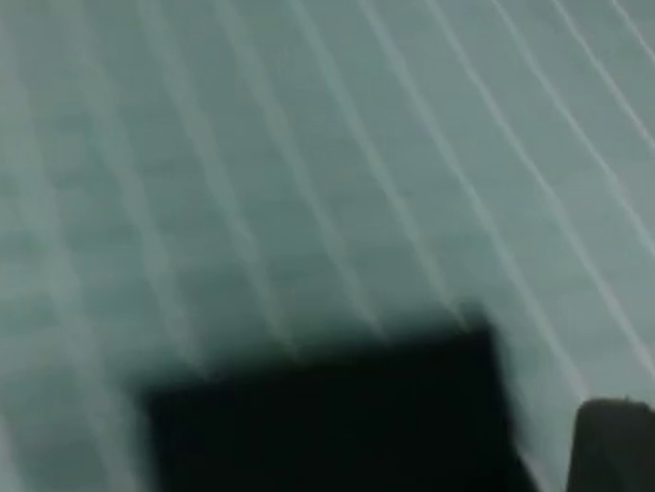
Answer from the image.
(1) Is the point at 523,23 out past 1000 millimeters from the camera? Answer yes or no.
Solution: No.
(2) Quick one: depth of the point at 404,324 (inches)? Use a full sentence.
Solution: The estimated depth of the point at 404,324 from the camera is 21.5 inches.
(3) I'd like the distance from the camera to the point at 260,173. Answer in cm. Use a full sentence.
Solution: Looking through the camera, the point at 260,173 is about 57.3 centimeters away.
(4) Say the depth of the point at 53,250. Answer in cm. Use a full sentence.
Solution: The estimated depth of the point at 53,250 from the camera is 51.2 centimeters.
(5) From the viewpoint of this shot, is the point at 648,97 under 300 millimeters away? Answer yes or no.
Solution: No.
